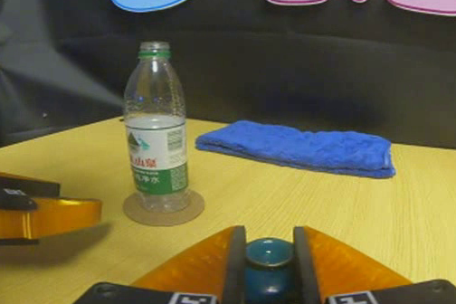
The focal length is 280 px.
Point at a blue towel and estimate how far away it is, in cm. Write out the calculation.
Location: (348, 153)
Edge pixels: (198, 136), (391, 157)
Apparent span = √((391 − 198)² + (157 − 136)²) = 194 px
Physical span ≈ 32.9 cm
Depth = focal length × physical span ÷ apparent span = 280 × 32.9 ÷ 194 = 47.5 cm
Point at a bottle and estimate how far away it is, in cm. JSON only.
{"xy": [155, 99], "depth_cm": 22.7}
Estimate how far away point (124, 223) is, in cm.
24.9
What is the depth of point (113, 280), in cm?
16.5
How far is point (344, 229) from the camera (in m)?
0.268
